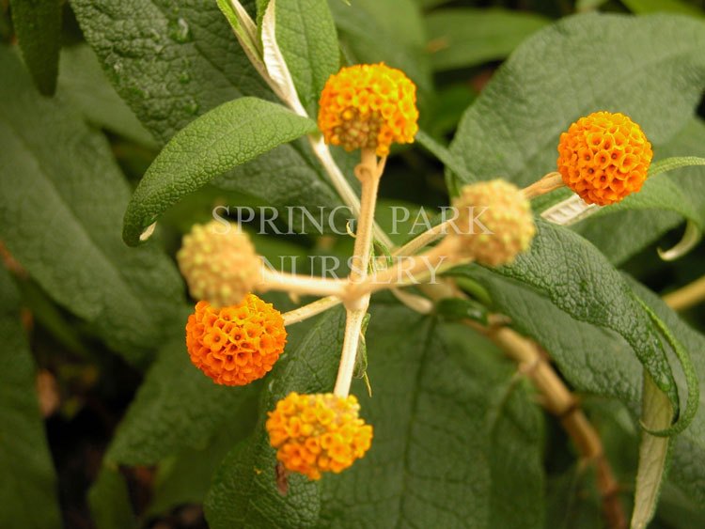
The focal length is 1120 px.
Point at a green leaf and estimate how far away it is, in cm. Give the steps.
Location: (591, 294)
Opposite edges: (531, 243), (676, 392)
Span in pixels = √((676 − 531)² + (392 − 243)²) = 208 px
True span ≈ 4.2 cm
Distance = focal length × true span ÷ span in pixels = 1120 × 4.2 ÷ 208 = 22.6 cm
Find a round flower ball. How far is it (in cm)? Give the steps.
Location: (318, 433)
Opposite edges: (267, 429), (371, 437)
Span in pixels = √((371 − 267)² + (437 − 429)²) = 104 px
True span ≈ 1.8 cm
Distance = focal length × true span ÷ span in pixels = 1120 × 1.8 ÷ 104 = 19.4 cm
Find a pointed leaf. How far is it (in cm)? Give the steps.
Location: (210, 154)
Opposite edges: (125, 212), (283, 107)
Span in pixels = √((283 − 125)² + (212 − 107)²) = 190 px
True span ≈ 3.7 cm
Distance = focal length × true span ÷ span in pixels = 1120 × 3.7 ÷ 190 = 21.8 cm
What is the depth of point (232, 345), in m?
0.202
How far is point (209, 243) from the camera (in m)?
0.172
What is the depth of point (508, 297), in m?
0.259
